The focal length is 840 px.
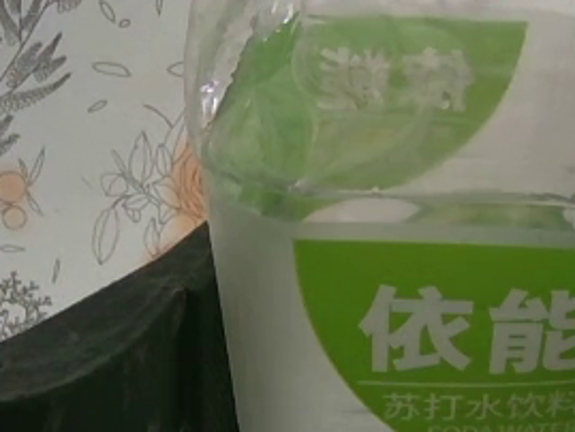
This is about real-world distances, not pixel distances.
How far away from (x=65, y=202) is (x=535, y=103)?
0.250 metres

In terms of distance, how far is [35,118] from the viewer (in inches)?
11.88

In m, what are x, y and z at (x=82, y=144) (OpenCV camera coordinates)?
(-0.069, -0.026, 0.302)

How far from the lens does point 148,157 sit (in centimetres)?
30.1

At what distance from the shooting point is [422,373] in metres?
0.096

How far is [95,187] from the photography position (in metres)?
0.306

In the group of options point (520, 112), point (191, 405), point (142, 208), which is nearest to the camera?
point (520, 112)

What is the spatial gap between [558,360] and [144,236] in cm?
23.1

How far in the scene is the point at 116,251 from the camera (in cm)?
31.2

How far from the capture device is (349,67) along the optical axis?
0.084 meters

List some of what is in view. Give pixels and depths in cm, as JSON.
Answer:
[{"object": "green-labelled bottle", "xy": [443, 236], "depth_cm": 8.5}]

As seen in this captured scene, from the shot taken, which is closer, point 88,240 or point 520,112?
point 520,112

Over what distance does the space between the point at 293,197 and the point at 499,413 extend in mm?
36

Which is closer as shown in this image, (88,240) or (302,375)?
(302,375)

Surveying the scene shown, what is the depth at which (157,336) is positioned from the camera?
0.092 m

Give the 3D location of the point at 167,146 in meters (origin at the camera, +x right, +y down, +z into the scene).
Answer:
(-0.040, -0.025, 0.298)

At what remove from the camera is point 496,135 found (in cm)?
8.2
